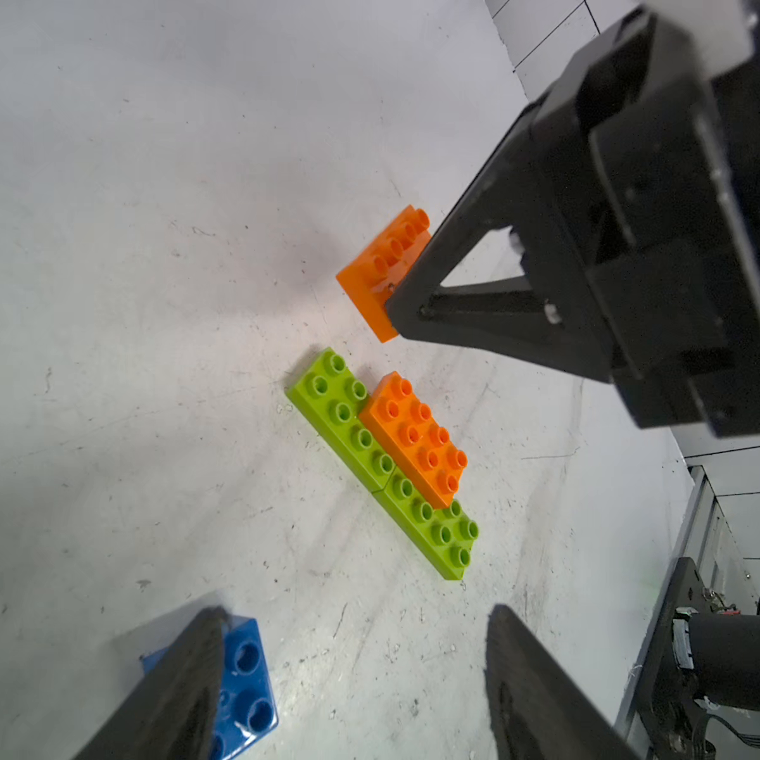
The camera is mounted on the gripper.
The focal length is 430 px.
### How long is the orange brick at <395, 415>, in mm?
close to 65 mm

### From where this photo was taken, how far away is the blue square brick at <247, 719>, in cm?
It's about 12.7 cm away.

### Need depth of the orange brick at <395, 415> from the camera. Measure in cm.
About 20.3 cm from the camera.

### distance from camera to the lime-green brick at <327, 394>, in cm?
Estimated at 19.8 cm.

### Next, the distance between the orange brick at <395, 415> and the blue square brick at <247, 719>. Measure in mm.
They're about 123 mm apart.

